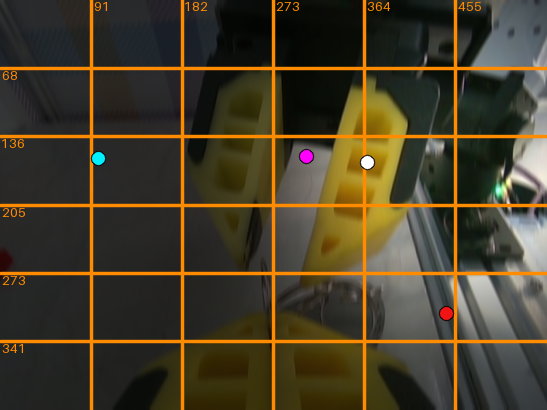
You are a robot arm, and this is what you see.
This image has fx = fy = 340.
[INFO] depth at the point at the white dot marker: 4 inches.
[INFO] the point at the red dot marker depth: 12 inches.
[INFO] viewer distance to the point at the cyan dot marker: 22 inches.
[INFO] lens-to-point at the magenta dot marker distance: 20 inches.
